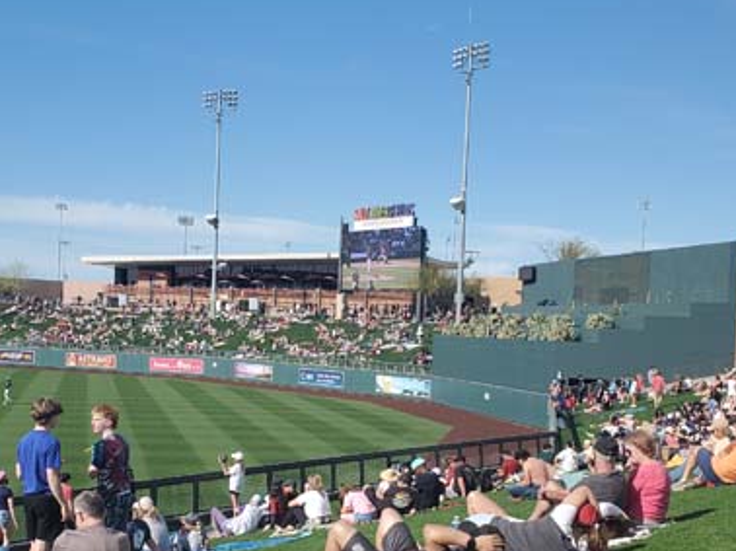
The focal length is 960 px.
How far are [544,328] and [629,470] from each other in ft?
111

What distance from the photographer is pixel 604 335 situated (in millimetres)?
41509

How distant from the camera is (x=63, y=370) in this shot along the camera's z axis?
65493 millimetres

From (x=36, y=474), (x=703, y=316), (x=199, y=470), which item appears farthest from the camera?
(x=703, y=316)

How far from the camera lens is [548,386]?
136 feet

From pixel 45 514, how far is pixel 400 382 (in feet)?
142

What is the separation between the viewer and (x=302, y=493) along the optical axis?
53.9ft

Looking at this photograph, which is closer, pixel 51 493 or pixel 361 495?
pixel 51 493

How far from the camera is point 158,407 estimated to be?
137 ft

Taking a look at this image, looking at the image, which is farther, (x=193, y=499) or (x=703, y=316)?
(x=703, y=316)

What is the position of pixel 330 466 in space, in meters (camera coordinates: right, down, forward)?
(-0.80, 4.01, 19.91)

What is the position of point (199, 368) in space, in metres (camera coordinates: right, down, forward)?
(-11.33, 6.32, 63.78)

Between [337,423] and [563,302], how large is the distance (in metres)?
21.3

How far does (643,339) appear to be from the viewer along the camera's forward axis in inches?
1640

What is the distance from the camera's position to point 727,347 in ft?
143

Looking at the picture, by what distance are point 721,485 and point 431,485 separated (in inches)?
180

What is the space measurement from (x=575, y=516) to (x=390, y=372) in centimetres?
4513

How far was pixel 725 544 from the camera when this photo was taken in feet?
26.1

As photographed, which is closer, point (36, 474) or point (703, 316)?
point (36, 474)

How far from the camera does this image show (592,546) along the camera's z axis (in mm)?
8312

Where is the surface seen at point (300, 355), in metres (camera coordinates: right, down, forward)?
(-4.52, 5.40, 64.11)

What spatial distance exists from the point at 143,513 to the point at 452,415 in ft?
107

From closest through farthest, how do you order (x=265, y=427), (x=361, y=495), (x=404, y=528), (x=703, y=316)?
1. (x=404, y=528)
2. (x=361, y=495)
3. (x=265, y=427)
4. (x=703, y=316)
